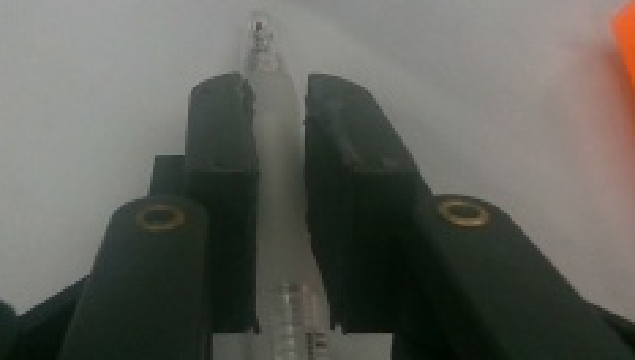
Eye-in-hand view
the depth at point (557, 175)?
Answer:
11.9 centimetres.
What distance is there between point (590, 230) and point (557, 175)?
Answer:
1.1 centimetres.
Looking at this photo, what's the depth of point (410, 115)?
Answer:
11.9 centimetres.
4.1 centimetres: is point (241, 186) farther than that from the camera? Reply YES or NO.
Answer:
YES.
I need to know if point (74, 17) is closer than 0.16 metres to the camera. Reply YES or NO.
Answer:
YES.
